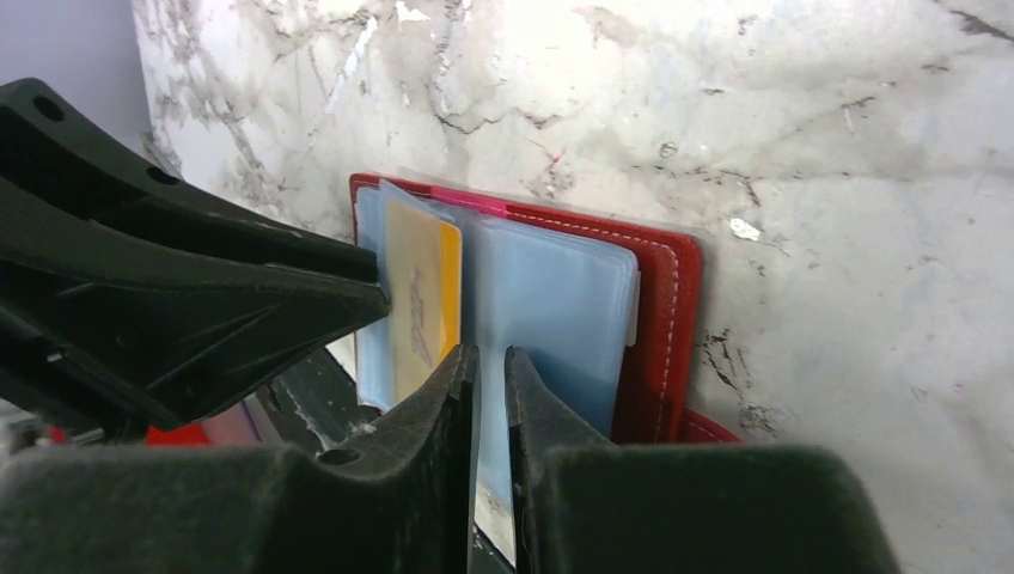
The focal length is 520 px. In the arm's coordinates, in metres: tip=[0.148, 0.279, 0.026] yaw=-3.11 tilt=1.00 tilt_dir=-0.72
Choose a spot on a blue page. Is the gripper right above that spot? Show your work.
Blue page: at (550, 299)
Spot straight below the gripper: (530, 343)
Offset right in the picture ≈ 0.018 m
Offset up in the picture ≈ 0.019 m
Picture right, in the arm's axes = (cos(yaw), sin(yaw)) = (cos(-3.11), sin(-3.11)) = (-1.000, -0.032)
Picture up, in the arm's axes = (-sin(yaw), cos(yaw)) = (0.032, -1.000)
Move = offset right × picture right + offset up × picture up = 0.018 × (-1.000, -0.032) + 0.019 × (0.032, -1.000) = (-0.017, -0.020) m
New position = tip + move = (0.148, 0.279) + (-0.017, -0.020) = (0.131, 0.259) m
Length of the move = √((-0.017)² + (-0.020)²) = 0.026 m
Lined up (within 0.02 m)? 0.026 ≥ 0.02, so no
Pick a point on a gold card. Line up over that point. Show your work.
Gold card: at (419, 299)
Spot straight below the gripper: (530, 343)
Offset right in the picture ≈ -0.038 m
Offset up in the picture ≈ 0.009 m
Picture right, in the arm's axes = (cos(yaw), sin(yaw)) = (cos(-3.11), sin(-3.11)) = (-1.000, -0.032)
Picture up, in the arm's axes = (-sin(yaw), cos(yaw)) = (0.032, -1.000)
Move = offset right × picture right + offset up × picture up = -0.038 × (-1.000, -0.032) + 0.009 × (0.032, -1.000) = (0.038, -0.008) m
New position = tip + move = (0.148, 0.279) + (0.038, -0.008) = (0.186, 0.271) m
Length of the move = √(0.038² + (-0.008)²) = 0.039 m
Lined up before moving (within 0.02 m)? 0.039 ≥ 0.02, so no
